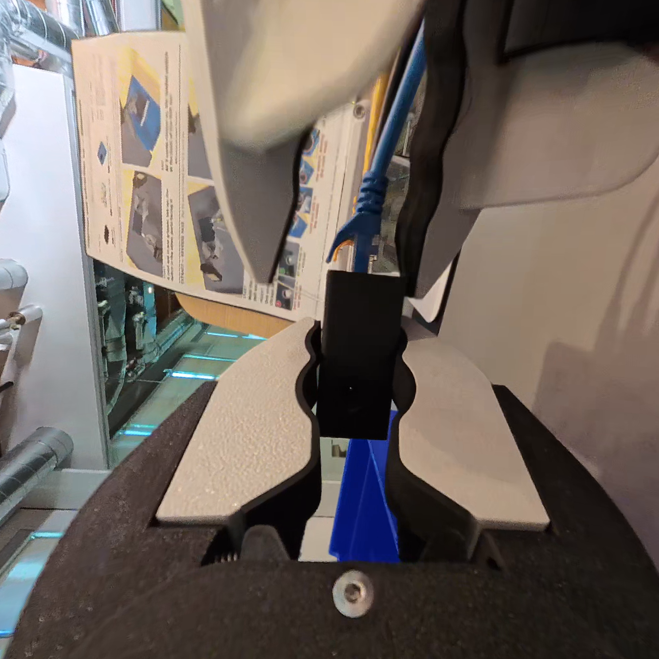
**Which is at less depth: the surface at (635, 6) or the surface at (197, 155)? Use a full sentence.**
Of the surface at (635, 6) and the surface at (197, 155), the lower depth value goes to the surface at (635, 6).

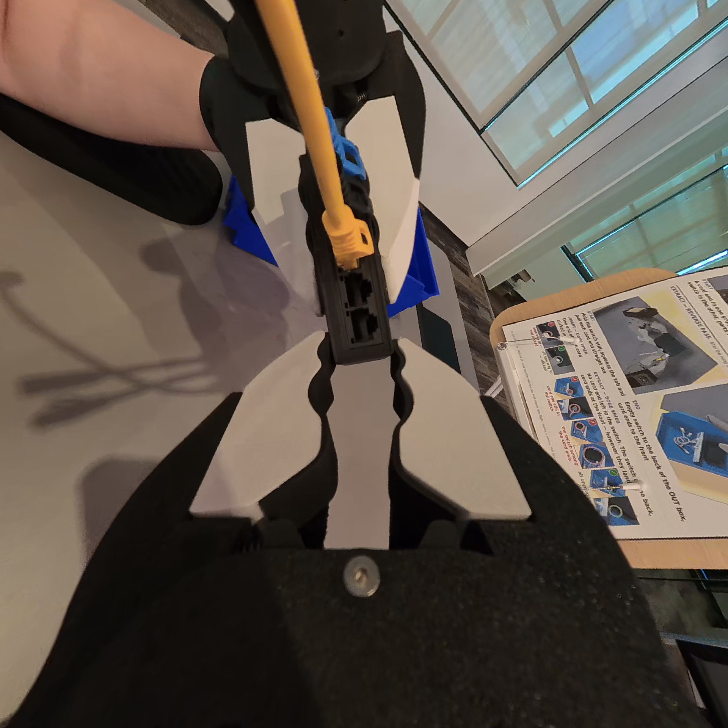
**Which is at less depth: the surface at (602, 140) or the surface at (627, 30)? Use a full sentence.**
Of the surface at (602, 140) and the surface at (627, 30), the lower depth value goes to the surface at (627, 30).

